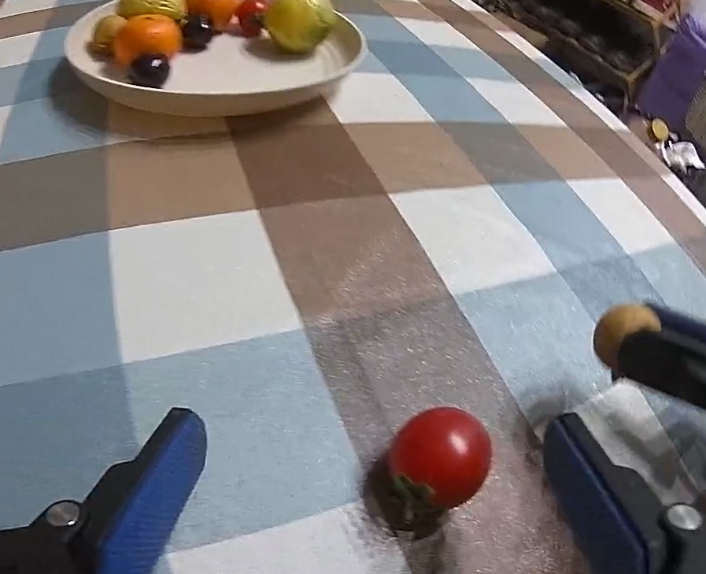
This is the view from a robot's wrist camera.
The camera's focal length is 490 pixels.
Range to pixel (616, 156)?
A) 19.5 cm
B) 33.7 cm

B)

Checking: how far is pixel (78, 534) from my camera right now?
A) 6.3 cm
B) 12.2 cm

A)

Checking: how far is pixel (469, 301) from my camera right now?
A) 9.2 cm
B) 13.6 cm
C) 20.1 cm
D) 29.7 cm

C)

